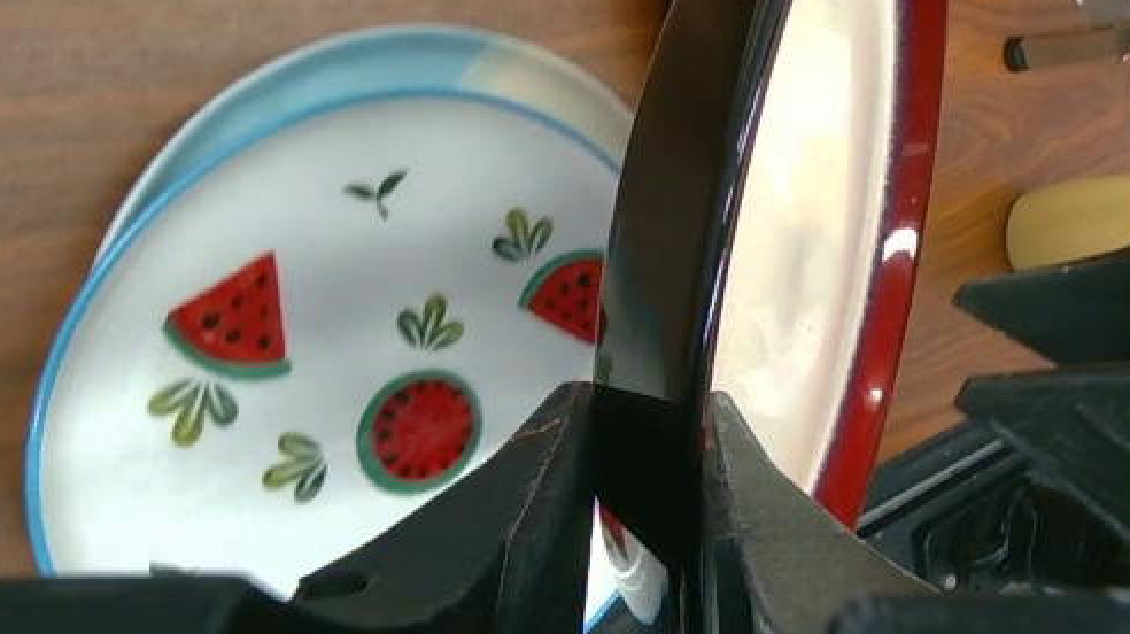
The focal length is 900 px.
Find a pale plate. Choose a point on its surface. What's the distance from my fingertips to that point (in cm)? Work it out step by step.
Where the fingertips would meet: pixel (647, 403), depth ~ 14.8 cm
Pale plate: pixel (285, 478), depth ~ 26.1 cm
Forward = object depth - fingertip depth = 26.1 - 14.8 = 11.3 cm
Right of the fingertips ~ -11.2 cm
Down from the fingertips ~ 4.1 cm
Straight-line distance = sqrt(forward**2 + right**2 + down**2) = sqrt(11.3**2 + (-11.2)**2 + 4.1**2) = 16.4 cm
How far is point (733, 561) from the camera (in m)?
0.078
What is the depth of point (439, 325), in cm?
28.5
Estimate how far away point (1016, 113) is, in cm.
58.9
